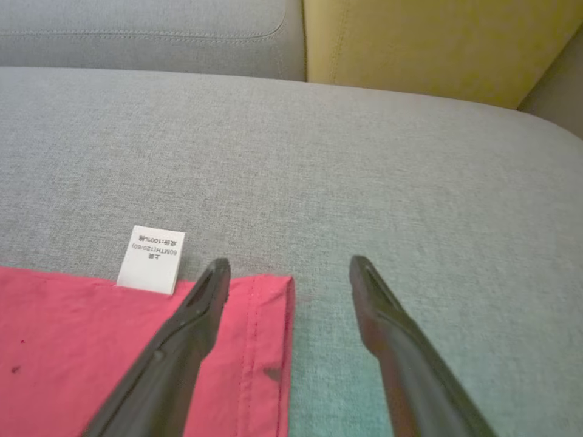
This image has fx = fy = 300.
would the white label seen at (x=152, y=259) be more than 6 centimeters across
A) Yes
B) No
B)
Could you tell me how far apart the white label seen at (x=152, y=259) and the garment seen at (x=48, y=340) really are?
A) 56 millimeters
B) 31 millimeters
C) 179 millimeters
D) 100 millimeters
A)
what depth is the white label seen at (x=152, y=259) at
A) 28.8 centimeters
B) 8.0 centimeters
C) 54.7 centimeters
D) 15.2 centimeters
D)
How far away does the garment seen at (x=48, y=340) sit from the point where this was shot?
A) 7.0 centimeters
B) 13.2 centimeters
B)
